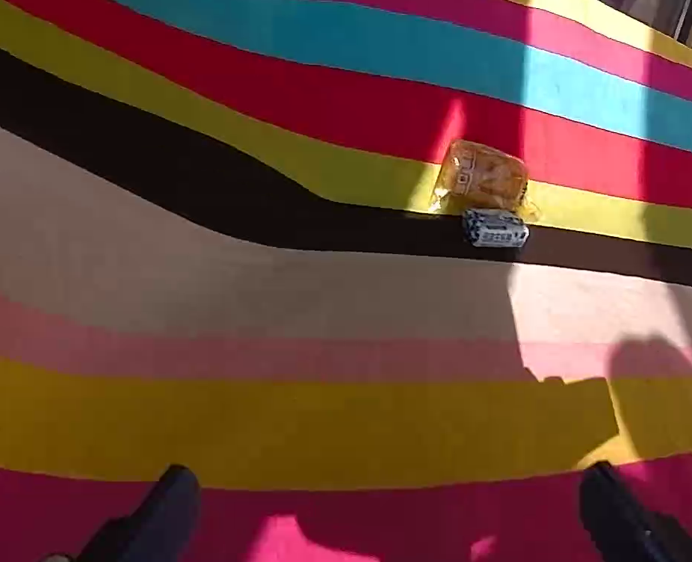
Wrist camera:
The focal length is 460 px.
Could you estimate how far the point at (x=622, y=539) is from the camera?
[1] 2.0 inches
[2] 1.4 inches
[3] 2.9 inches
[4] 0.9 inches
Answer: 3
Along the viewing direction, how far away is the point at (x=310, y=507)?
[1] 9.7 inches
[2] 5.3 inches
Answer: 2
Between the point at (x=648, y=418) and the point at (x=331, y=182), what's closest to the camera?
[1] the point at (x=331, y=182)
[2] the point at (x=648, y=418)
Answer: 2
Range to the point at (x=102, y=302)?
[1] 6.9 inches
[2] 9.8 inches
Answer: 1
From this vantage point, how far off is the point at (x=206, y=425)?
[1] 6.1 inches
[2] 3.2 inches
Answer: 1
